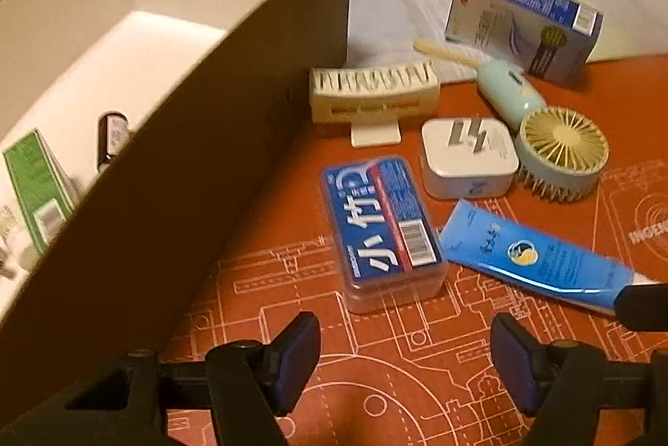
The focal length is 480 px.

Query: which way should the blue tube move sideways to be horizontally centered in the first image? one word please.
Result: left
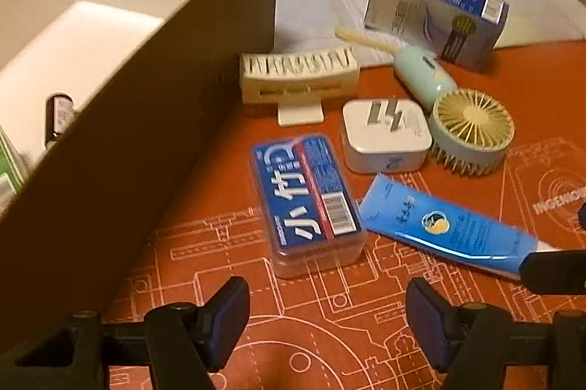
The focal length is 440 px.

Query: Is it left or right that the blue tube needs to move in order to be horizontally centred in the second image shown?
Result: left
